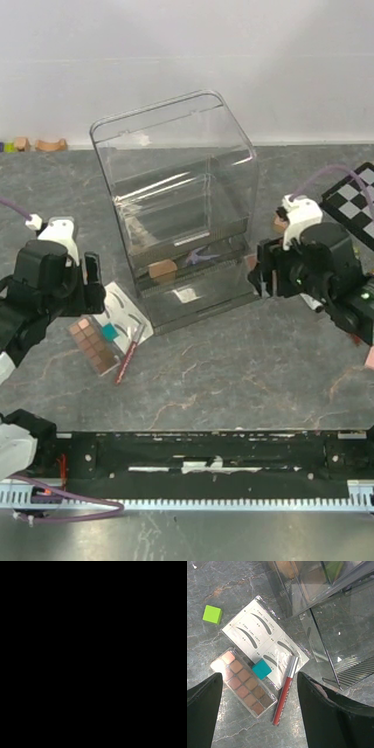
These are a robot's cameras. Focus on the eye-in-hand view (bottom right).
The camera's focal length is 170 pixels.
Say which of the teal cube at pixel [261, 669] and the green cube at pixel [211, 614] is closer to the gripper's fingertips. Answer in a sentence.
The teal cube is the nearer one.
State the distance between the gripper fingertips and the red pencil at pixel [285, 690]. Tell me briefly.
Something like 167 millimeters.
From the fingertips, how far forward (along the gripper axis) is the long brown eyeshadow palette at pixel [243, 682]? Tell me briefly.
74 millimeters.
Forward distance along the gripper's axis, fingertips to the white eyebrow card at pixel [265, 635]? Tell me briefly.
Something like 141 millimeters.
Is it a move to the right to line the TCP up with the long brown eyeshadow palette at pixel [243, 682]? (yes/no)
no
